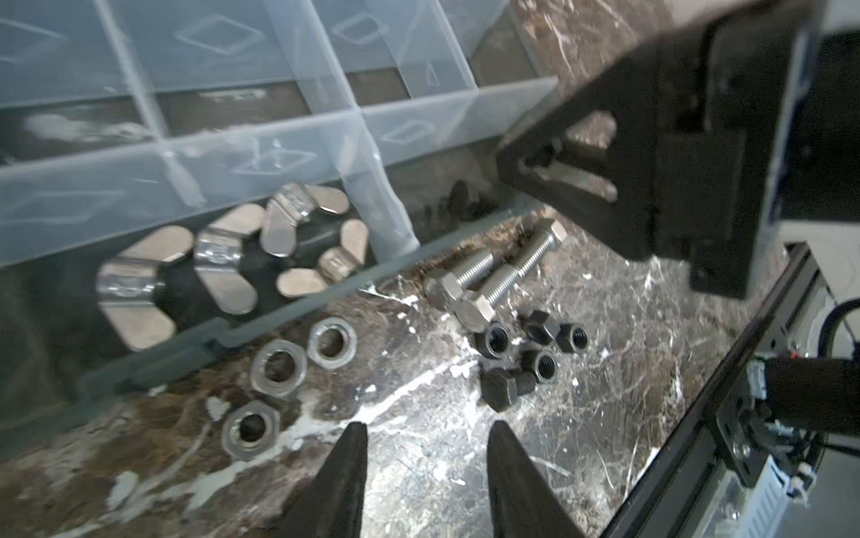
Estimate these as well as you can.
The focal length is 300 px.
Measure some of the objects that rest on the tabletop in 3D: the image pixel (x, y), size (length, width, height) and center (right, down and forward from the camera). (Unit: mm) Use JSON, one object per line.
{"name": "silver bolt", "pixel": [442, 288], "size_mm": [51, 23, 24], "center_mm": [21, 6, 193]}
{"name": "black hex nut", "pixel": [540, 327], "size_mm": [20, 13, 21], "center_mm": [74, 38, 211]}

